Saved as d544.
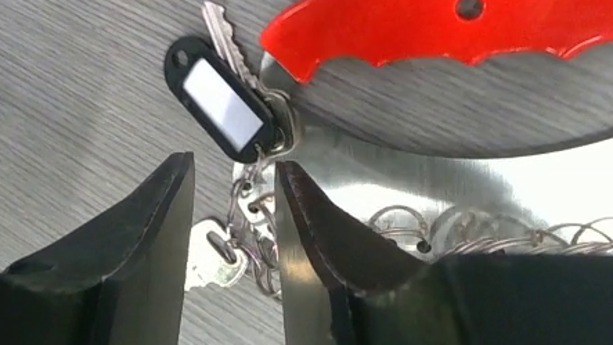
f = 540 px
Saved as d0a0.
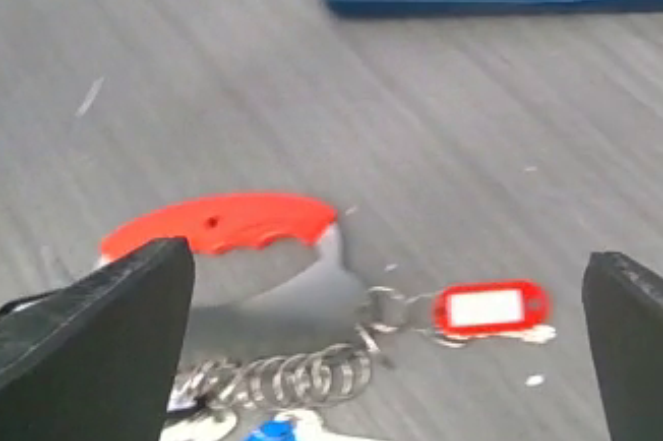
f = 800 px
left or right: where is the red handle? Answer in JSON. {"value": "left"}
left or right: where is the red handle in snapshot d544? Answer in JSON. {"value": "right"}
